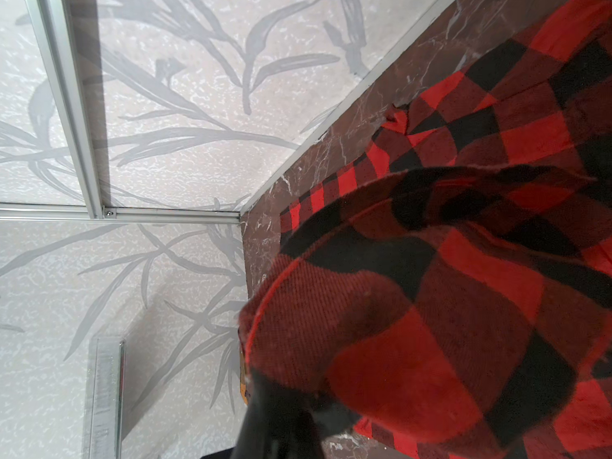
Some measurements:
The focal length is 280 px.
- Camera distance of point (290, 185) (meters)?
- 0.602 m.
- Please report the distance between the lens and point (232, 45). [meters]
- 0.357 m.
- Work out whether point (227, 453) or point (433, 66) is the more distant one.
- Point (433, 66).
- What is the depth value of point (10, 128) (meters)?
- 0.392 m.
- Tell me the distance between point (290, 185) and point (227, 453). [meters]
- 0.471 m.
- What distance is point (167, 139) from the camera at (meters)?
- 0.503 m.
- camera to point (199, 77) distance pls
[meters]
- 0.390 m.
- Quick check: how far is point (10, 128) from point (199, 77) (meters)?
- 0.321 m.
